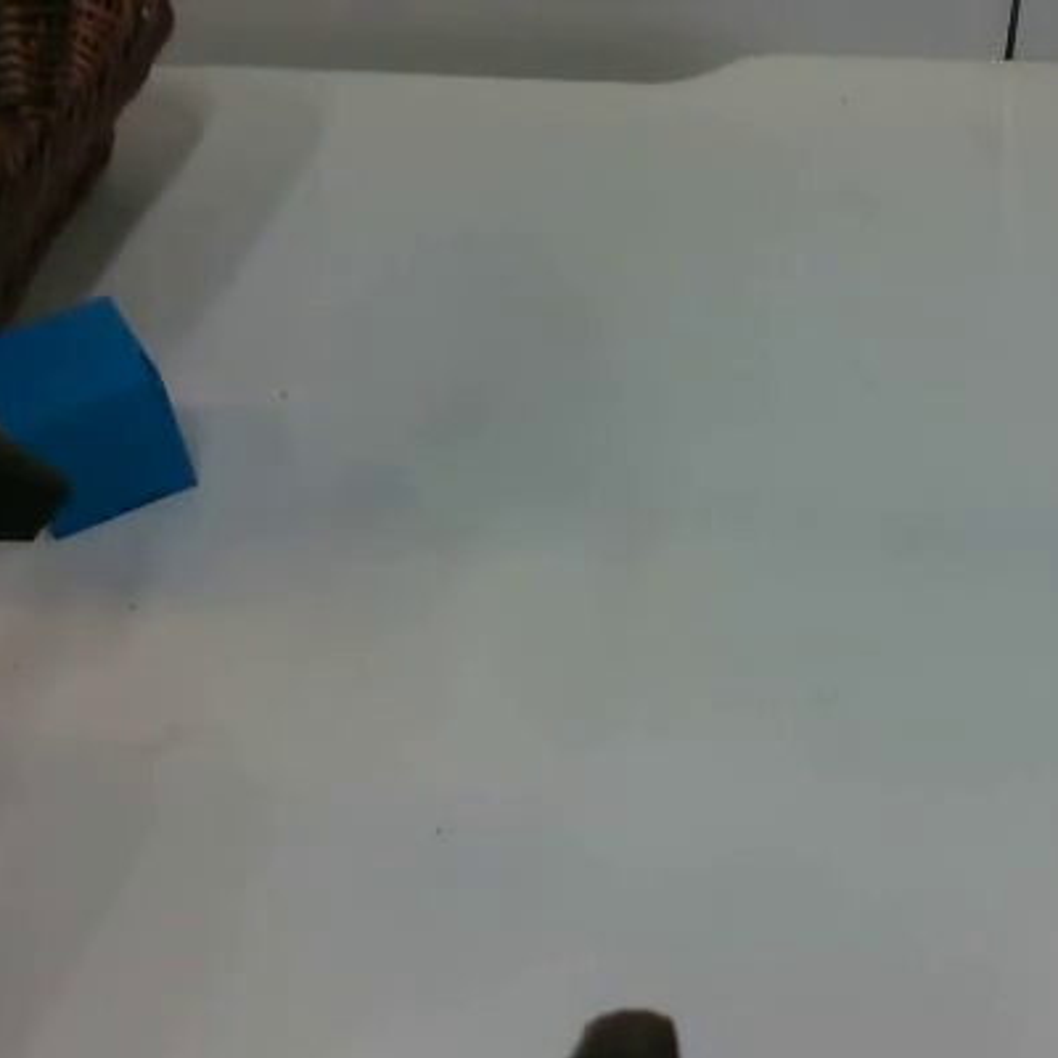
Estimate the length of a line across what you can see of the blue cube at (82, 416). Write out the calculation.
Real size ≈ 6.5 cm
Opposite edges: (44, 321), (121, 512)
Apparent size = √((121 - 44)² + (512 - 321)²) = 206 px
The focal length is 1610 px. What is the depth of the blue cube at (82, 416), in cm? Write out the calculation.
Depth = focal length · real size / apparent size = 1610 · 6.5 / 206 = 50.8 cm
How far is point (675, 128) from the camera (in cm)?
69.5
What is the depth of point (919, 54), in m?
0.733
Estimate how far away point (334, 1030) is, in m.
0.419
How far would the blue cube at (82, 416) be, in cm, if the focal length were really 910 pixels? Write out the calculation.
Depth = focal length · real size / apparent size = 910 · 6.5 / 206 = 28.7 cm
